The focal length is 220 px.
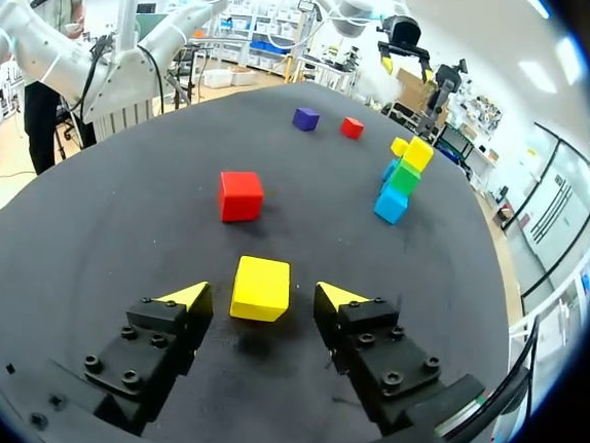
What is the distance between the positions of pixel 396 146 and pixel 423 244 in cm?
26.1

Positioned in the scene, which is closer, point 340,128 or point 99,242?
point 99,242

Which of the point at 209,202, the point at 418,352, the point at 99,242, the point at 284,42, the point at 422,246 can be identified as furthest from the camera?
the point at 284,42

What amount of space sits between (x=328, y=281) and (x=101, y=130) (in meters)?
0.644

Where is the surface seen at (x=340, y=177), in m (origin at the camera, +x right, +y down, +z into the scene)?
(0.059, -0.056, 0.271)

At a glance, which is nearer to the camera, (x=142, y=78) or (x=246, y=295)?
(x=246, y=295)

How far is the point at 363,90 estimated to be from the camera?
3573mm

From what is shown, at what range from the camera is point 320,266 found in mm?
172

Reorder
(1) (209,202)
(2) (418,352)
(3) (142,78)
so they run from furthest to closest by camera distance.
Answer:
(3) (142,78), (1) (209,202), (2) (418,352)

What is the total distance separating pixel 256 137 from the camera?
281 millimetres

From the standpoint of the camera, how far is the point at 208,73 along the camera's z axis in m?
2.592

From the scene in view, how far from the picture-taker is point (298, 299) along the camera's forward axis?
148 millimetres

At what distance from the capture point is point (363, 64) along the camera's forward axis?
3.240m

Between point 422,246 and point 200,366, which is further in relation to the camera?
point 422,246

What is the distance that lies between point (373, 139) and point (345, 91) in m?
3.290

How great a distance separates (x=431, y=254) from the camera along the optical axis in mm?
226

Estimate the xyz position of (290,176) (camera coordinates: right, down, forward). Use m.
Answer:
(-0.005, -0.051, 0.240)

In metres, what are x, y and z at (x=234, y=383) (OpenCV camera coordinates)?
(-0.031, 0.096, 0.097)

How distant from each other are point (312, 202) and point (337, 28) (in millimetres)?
673

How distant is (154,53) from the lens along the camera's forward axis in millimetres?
370

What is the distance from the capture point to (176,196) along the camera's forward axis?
17.3 centimetres

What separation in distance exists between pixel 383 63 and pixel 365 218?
404 millimetres

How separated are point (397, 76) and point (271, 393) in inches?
176.84
